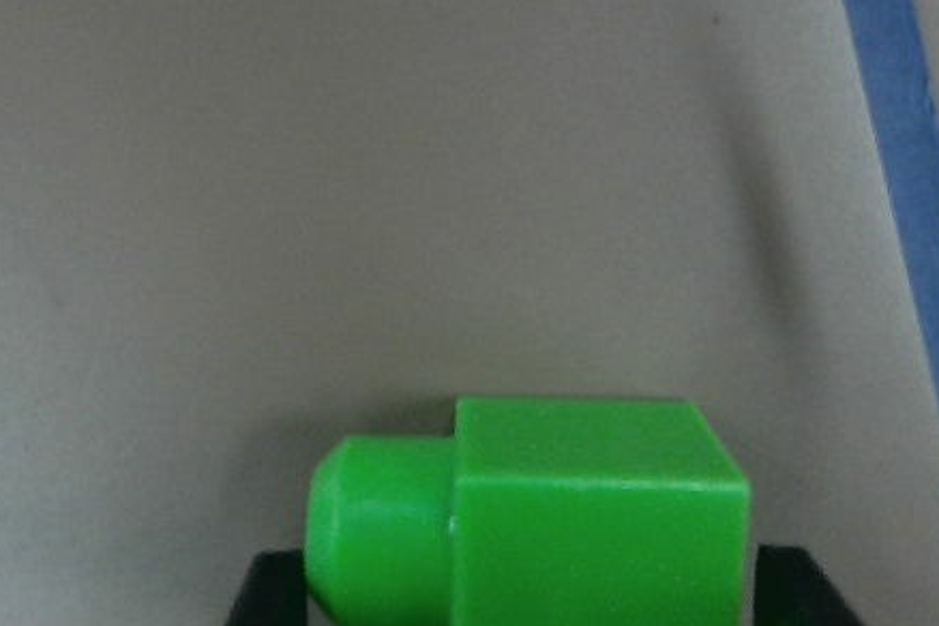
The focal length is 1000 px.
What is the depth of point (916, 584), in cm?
16.6
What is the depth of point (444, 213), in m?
0.153
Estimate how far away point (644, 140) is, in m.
0.152
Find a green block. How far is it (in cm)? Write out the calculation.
Position in the image: (562, 539)
Opposite edges: (309, 573), (742, 573)
Size in the image = 742 - 309 = 433 px
Real size ~ 5.8 cm
Depth = focal length * real size / size in the image = 1000 * 5.8 / 433 = 13.4 cm
